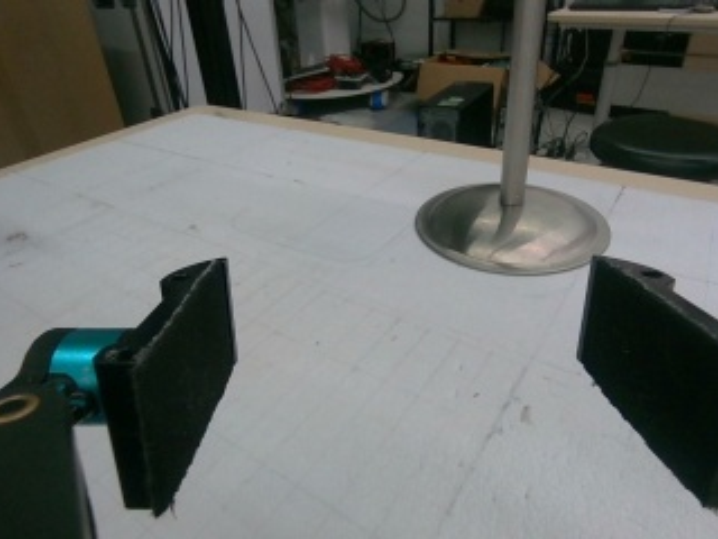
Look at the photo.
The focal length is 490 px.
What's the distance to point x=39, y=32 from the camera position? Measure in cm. Approximately 171.0 cm.
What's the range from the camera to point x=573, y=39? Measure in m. Roughly 2.490 m.
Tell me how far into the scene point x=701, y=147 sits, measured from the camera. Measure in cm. Depth: 101.5 cm.
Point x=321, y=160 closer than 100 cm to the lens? yes
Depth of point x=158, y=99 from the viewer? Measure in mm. It's about 2253 mm away.
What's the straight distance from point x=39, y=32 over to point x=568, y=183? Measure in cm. Somewhere around 198.6 cm.
